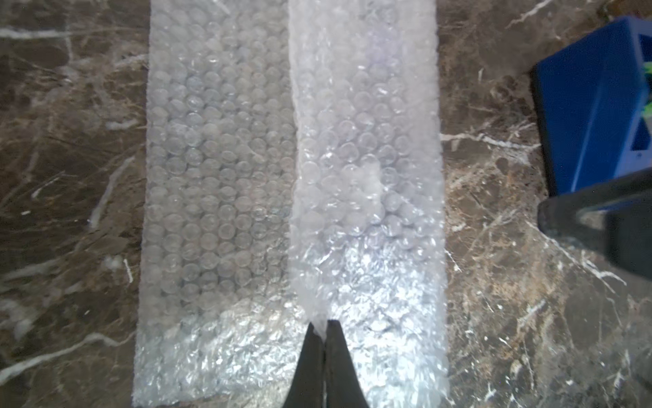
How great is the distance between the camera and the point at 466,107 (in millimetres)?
211

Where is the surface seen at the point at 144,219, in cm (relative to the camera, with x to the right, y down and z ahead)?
(-10.1, 0.8, 12.9)

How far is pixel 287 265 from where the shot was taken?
15.0cm

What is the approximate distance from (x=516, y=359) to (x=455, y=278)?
0.319 feet

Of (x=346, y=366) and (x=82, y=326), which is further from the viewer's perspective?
(x=82, y=326)

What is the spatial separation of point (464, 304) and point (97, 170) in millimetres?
270

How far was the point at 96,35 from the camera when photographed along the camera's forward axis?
0.129 m

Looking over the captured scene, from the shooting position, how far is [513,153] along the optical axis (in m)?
0.225

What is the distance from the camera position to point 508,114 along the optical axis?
8.96 inches

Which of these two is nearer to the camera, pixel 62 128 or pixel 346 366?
pixel 346 366

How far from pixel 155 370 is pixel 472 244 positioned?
241 millimetres

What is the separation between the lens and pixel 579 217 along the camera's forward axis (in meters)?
0.108

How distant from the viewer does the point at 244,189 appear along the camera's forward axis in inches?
5.74

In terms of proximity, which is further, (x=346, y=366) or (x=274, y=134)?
(x=274, y=134)

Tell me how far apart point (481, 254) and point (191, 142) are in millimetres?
242

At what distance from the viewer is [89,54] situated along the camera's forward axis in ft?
0.418

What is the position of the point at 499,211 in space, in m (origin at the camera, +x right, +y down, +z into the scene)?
(0.166, 0.007, 0.213)
